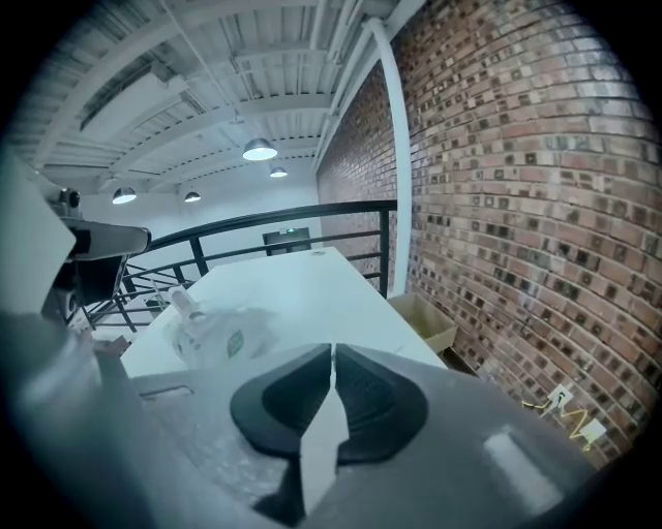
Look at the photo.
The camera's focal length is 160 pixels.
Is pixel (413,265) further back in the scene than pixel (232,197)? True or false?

False

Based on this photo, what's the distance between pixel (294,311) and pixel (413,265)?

About 1.09 m

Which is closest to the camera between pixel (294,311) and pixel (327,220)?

Pixel (294,311)

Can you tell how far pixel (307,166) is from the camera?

About 5.33 m

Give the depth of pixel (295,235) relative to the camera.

About 6.46 m

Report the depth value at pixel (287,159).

About 5.01 m

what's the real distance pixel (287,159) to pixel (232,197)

About 2.48 m

